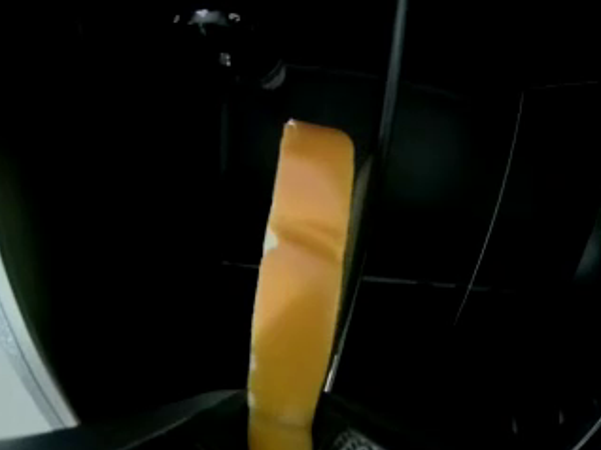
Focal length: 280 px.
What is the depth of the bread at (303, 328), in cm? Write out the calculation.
True size: about 2.6 cm
Opposite edges: (253, 321), (335, 333)
Size in pixels = sqrt((335 - 253)^2 + (333 - 321)^2) = 83 px
Distance = focal length * true size / size in pixels = 280 * 2.6 / 83 = 8.8 cm
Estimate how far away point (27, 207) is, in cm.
9.5
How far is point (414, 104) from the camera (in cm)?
26.4
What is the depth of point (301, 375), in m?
0.086
